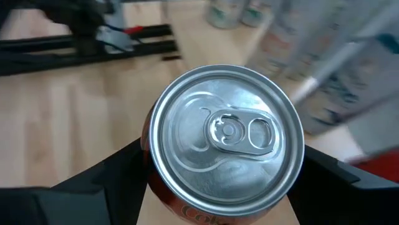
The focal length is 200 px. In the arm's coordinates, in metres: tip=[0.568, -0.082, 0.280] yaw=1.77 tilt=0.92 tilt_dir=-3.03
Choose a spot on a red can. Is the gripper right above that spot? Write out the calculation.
Red can: at (225, 135)
Where the gripper would land: (217, 145)
Gap right in the picture ≈ -0.006 m (as if seen from straight overhead; perspective puts the point's pixel right of the landing spot)
Gap up in the picture ≈ -0.013 m (as if seen from straight overhead; perspective puts the point's pixel above the landing spot)
Picture right, in the arm's axes = (cos(yaw), sin(yaw)) = (cos(1.77), sin(1.77)) = (-0.198, 0.980)
Picture up, in the arm's axes = (-sin(yaw), cos(yaw)) = (-0.980, -0.198)
Move = gap right × picture right + gap up × picture up = -0.006 × (-0.198, 0.980) + (-0.013) × (-0.980, -0.198) = (0.014, -0.003) m
New position = tip + move = (0.568, -0.082) + (0.014, -0.003) = (0.582, -0.085) m
Length of the move = √(0.014² + (-0.003)²) = 0.014 m
Lined up (within 0.02 m)? 0.014 < 0.02, so yes
